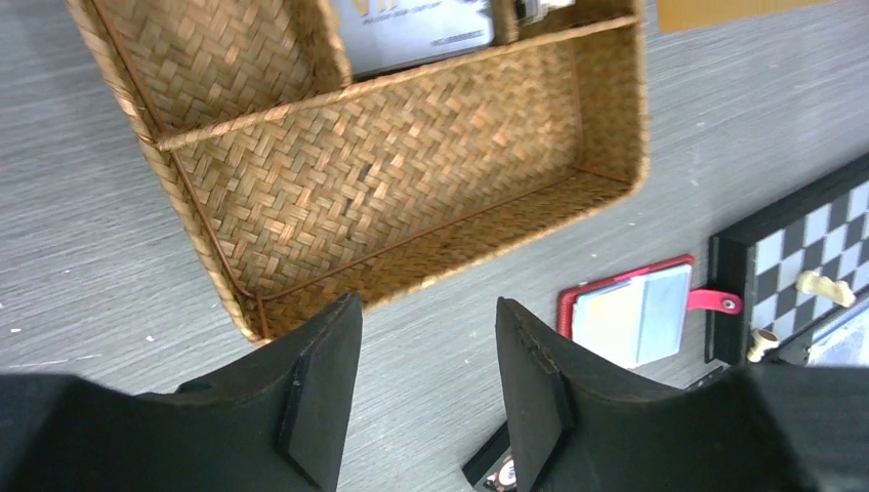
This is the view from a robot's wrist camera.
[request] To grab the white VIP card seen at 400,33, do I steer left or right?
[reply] left
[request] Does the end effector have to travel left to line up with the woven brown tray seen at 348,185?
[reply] yes
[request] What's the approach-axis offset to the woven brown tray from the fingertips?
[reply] 11.5 cm
